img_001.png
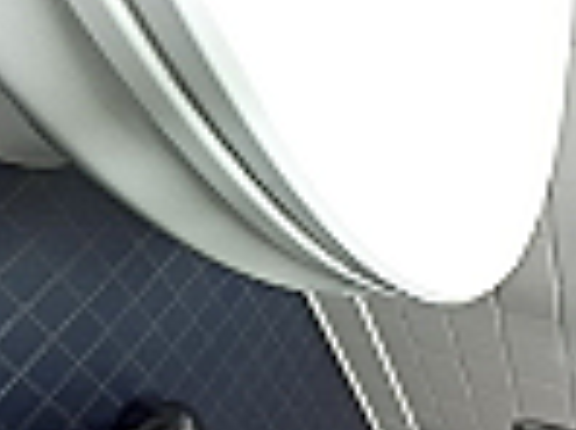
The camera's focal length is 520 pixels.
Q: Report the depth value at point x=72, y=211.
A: Its depth is about 23.5 in.
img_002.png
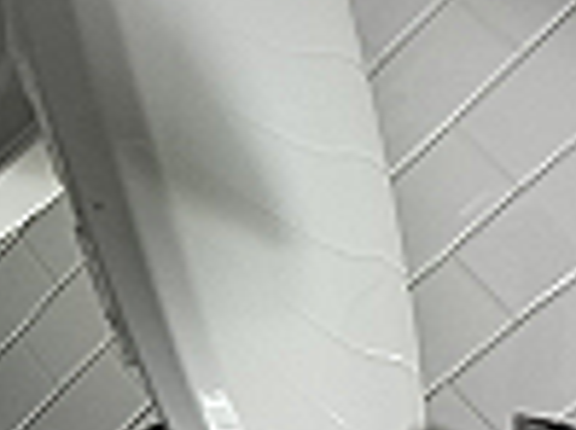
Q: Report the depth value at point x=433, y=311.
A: Depth: 17.6 in.
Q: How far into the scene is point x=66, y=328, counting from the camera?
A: Estimated at 19.1 in.
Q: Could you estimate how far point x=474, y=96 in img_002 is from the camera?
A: 17.3 in.
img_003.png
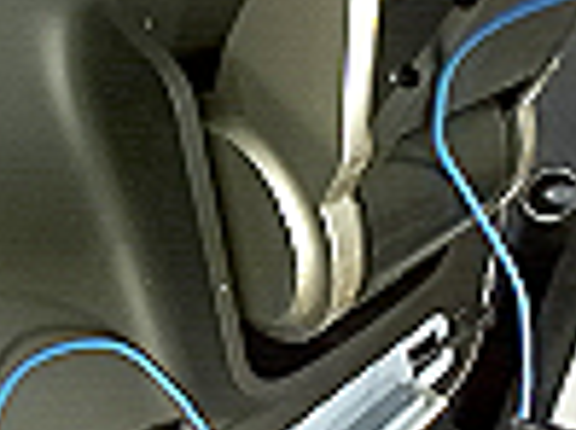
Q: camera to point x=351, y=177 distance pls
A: Maybe 7.8 in.
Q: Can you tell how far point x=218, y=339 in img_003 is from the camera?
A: It's roughly 10.2 in from the lens.
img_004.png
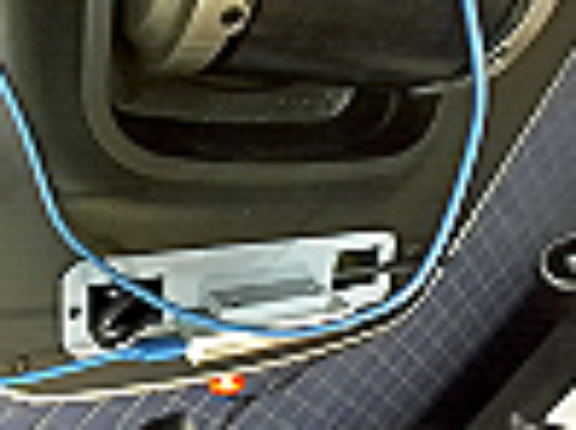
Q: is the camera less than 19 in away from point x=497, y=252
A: No
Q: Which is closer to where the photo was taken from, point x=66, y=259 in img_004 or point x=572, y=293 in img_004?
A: Point x=66, y=259 in img_004 is closer.
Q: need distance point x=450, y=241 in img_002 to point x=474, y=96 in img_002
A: I get 4.7 in.
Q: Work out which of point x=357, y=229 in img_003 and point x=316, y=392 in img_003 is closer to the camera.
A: Point x=357, y=229 in img_003 is closest.
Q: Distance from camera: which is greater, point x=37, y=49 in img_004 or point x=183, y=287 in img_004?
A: The more distant is point x=183, y=287 in img_004.
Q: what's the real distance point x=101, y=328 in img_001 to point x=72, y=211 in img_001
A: Somewhere around 6.0 in.
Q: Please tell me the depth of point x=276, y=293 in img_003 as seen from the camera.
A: Its depth is about 9.1 in.
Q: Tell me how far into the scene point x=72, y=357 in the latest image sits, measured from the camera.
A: It's 9.9 in away.
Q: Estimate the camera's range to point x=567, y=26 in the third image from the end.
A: Estimated at 16.9 in.
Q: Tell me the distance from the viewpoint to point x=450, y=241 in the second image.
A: About 17.5 in from the camera.
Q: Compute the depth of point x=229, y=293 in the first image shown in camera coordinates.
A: I'd say 31.9 in.
